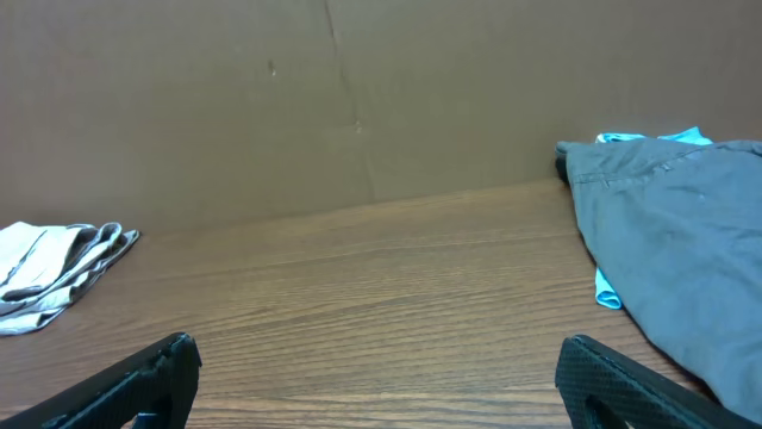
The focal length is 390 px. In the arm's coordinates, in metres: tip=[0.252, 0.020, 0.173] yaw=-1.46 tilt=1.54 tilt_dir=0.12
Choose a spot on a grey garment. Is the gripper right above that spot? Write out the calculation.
Grey garment: pixel (668, 194)
Going straight down, the gripper lands: below the picture
Error right in the picture ≈ 0.278 m
Error up in the picture ≈ 0.300 m
Picture right, in the arm's axes = (cos(yaw), sin(yaw)) = (cos(-1.46), sin(-1.46)) = (0.111, -0.994)
Picture up, in the arm's axes = (-sin(yaw), cos(yaw)) = (0.994, 0.111)
Move = error right * picture right + error up * picture up = 0.278 * (0.111, -0.994) + 0.300 * (0.994, 0.111) = (0.329, -0.243) m
Goal = tip + move = (0.252, 0.020) + (0.329, -0.243) = (0.581, -0.223) m
Distance to move = sqrt(0.329^2 + (-0.243)^2) = 0.409 m
Lined up (within 0.02 m)? 0.409 >= 0.02, so no
